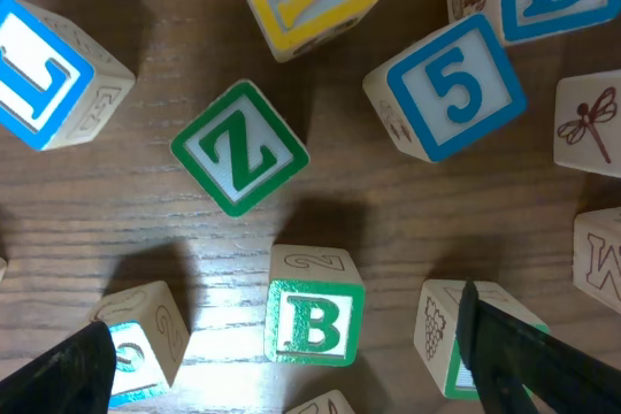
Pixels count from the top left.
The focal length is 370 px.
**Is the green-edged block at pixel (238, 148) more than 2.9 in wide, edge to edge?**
no

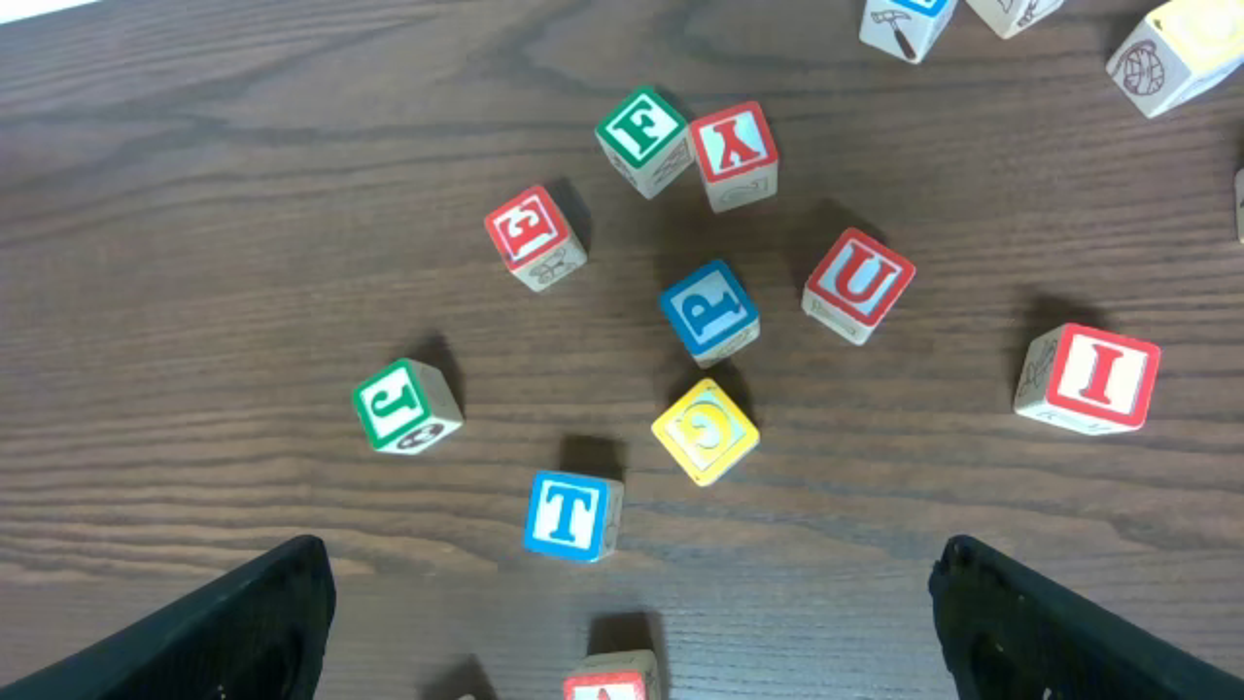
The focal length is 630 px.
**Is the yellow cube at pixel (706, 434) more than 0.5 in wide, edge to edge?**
yes

